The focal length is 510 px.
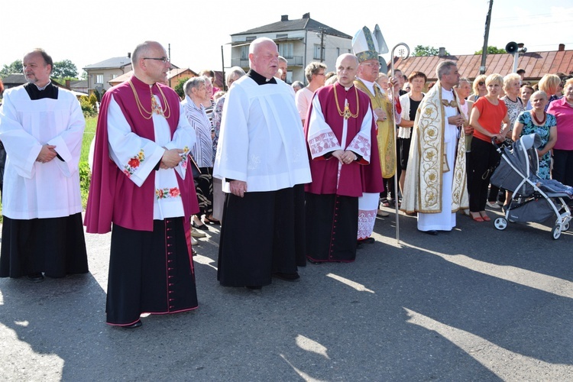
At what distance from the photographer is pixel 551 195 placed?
639 centimetres

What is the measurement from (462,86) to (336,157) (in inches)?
155

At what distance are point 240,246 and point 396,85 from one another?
157 inches

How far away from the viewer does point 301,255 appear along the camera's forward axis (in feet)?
15.5

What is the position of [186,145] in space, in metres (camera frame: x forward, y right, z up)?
(3.78, -0.74, 0.34)

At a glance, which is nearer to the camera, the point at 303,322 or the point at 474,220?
the point at 303,322

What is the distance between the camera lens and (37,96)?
4.40m

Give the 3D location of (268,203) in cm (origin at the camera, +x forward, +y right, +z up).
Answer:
(439, -15, -11)

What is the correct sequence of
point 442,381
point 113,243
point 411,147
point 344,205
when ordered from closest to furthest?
point 442,381 → point 113,243 → point 344,205 → point 411,147

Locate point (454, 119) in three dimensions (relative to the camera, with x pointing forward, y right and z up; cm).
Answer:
(647, 212, 90)

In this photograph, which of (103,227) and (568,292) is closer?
(103,227)

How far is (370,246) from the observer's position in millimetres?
5895

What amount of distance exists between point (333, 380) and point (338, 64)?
10.8ft

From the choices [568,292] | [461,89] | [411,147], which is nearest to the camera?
[568,292]

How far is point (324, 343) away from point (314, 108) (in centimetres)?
265

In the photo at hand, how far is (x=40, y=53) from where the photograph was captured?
4383 mm

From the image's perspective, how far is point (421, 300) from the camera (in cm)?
430

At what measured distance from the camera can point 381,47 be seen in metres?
6.15

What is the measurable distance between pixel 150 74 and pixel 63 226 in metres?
1.79

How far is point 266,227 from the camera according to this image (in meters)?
4.41

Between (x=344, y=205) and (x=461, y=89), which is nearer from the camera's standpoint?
(x=344, y=205)

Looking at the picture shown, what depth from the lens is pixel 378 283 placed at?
4684 millimetres

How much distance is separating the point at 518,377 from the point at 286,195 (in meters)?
2.26
